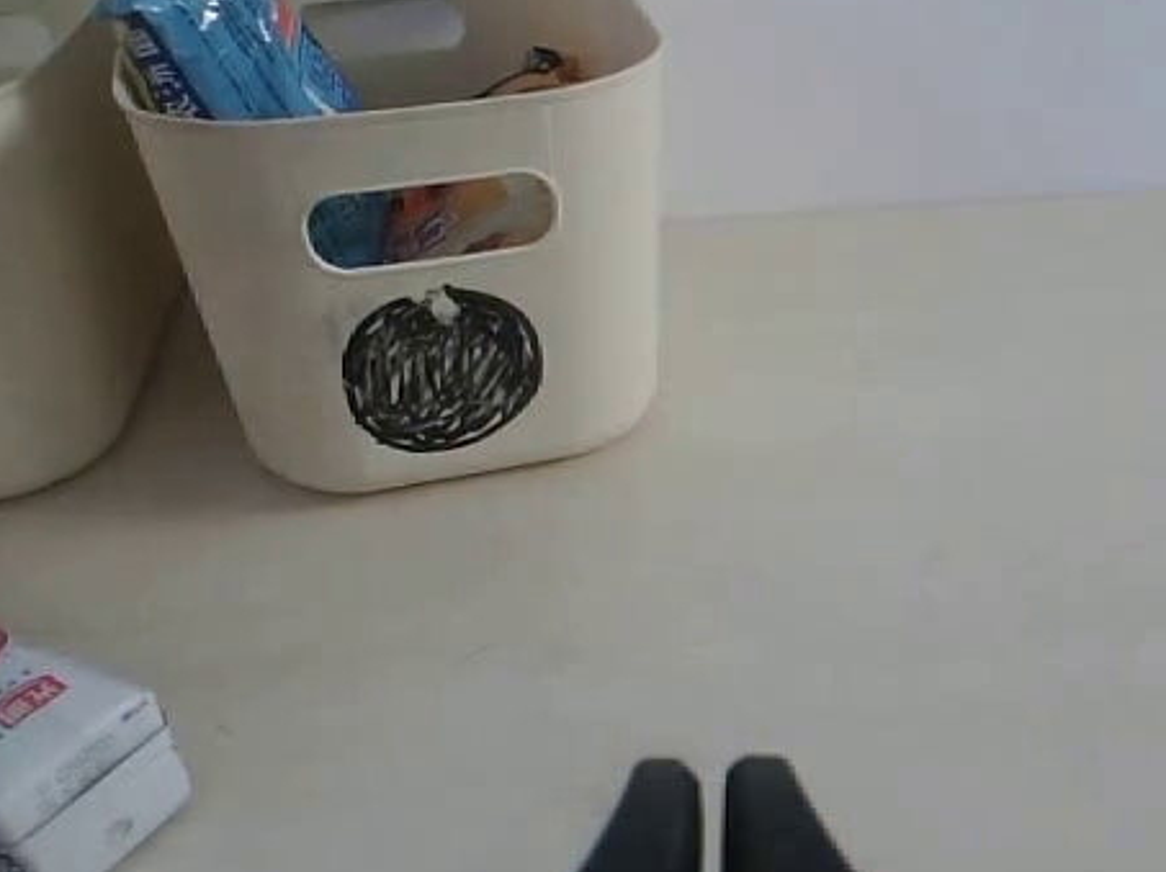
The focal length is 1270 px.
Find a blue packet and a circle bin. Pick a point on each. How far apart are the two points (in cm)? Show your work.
Blue packet: pixel (214, 47), depth ≈ 41.7 cm
Circle bin: pixel (570, 297), depth ≈ 43.7 cm
Offset in the image plane ≈ 13.7 cm
Depth offset = 43.7 - 41.7 = 2.0 cm
Total distance = √(offset in the image plane² + depth offset²) = √(13.7² + 2.0²) = 13.8 cm
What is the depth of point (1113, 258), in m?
0.617
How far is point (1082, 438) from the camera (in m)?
0.491
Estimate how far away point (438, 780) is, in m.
0.357
